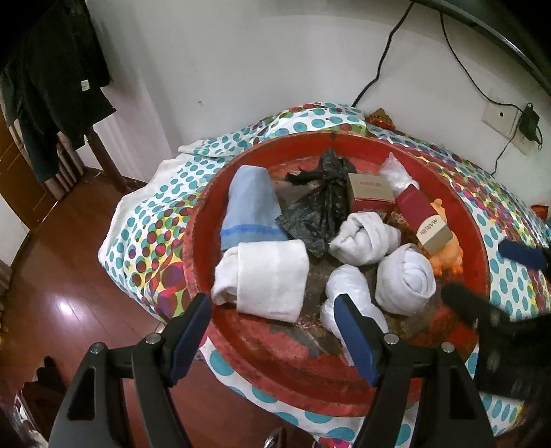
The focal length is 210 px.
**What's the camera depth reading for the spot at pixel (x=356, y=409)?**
3.5 inches

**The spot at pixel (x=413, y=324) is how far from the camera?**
5.9 inches

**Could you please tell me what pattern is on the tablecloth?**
Colourful dots

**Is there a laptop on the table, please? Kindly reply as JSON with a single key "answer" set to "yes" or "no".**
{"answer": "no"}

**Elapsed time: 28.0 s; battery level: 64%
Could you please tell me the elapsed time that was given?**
28.0 s

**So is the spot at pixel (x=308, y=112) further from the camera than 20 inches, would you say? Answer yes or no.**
no

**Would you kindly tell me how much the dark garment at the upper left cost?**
Sorry, the photo can't show its price.

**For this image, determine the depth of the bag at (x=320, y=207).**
7.9 inches

